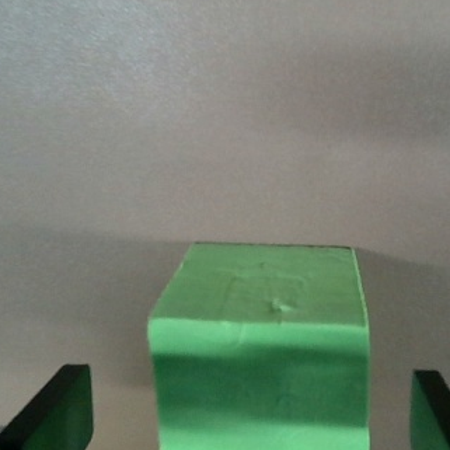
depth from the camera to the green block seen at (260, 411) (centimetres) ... 15
